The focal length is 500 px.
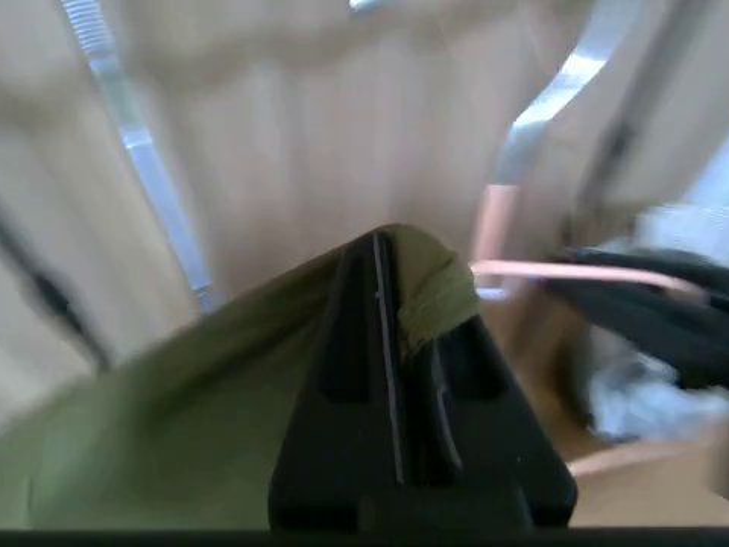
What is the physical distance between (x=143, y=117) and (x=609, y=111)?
0.90 m

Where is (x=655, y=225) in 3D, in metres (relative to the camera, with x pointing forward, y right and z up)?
(1.119, 0.650, 0.108)

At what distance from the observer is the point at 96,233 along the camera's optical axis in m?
0.81

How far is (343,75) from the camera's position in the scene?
73.4 cm

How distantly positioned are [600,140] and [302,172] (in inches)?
27.11

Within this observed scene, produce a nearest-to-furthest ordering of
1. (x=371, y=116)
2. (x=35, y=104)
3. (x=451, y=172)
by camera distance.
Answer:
(x=35, y=104) → (x=371, y=116) → (x=451, y=172)

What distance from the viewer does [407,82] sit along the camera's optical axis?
2.604ft

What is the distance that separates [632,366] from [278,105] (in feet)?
2.29

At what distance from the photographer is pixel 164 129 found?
691 millimetres

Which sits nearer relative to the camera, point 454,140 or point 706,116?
point 454,140

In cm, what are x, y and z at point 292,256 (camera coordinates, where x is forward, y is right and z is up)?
(101.6, -15.0, 3.7)

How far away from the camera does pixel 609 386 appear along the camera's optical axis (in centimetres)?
83.4

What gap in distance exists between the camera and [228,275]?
39.44 inches

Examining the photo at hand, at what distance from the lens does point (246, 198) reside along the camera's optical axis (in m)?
0.86

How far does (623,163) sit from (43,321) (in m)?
1.31

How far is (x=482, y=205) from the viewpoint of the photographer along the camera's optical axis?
112.0 centimetres

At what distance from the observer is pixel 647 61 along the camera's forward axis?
972 mm

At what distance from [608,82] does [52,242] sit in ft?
3.44

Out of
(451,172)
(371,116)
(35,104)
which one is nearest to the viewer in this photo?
(35,104)

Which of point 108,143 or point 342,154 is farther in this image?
point 342,154

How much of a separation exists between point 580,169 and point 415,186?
44.1cm

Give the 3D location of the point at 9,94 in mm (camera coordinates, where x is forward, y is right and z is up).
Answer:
(602, -443, 223)

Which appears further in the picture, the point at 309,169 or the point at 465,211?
the point at 465,211
